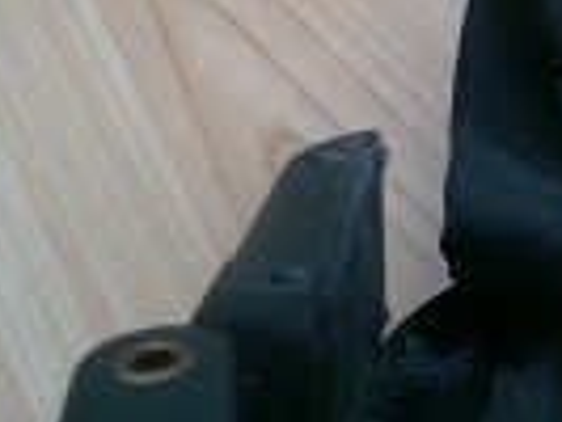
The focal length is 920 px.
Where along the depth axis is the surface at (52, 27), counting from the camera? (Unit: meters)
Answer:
0.168 meters
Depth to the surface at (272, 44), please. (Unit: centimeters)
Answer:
14.9 centimeters
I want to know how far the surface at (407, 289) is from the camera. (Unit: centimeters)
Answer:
11.7 centimeters
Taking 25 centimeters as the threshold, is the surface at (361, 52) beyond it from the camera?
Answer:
no
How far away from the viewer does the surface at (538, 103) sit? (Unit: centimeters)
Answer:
9.6 centimeters
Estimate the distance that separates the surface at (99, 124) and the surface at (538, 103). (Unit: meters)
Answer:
0.079 meters
